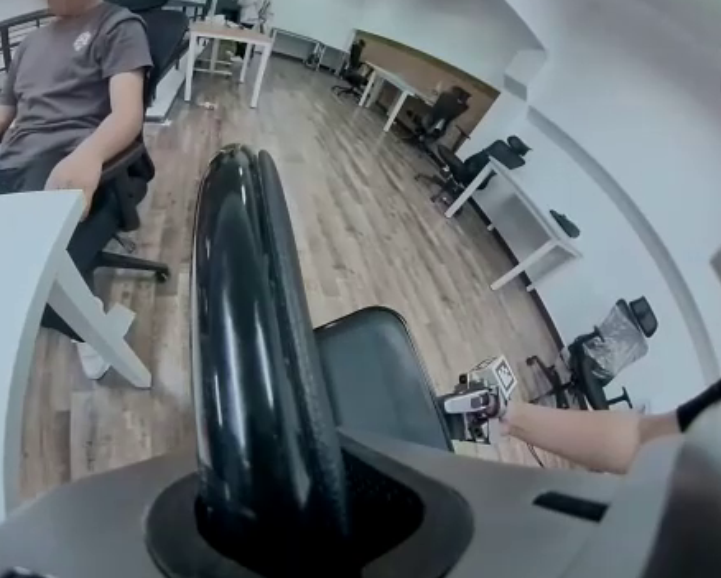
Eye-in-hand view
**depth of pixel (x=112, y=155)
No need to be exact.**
around 0.32 m

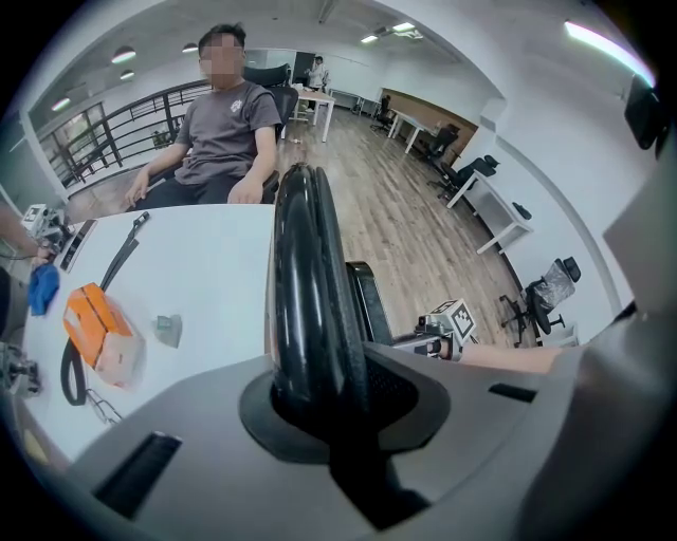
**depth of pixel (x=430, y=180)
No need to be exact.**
around 2.72 m

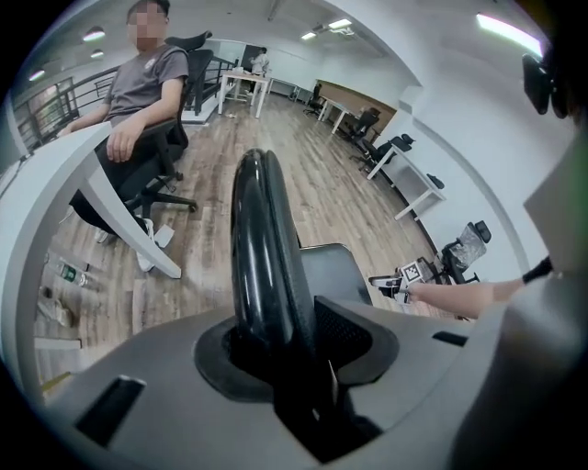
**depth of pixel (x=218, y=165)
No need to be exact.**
around 1.18 m

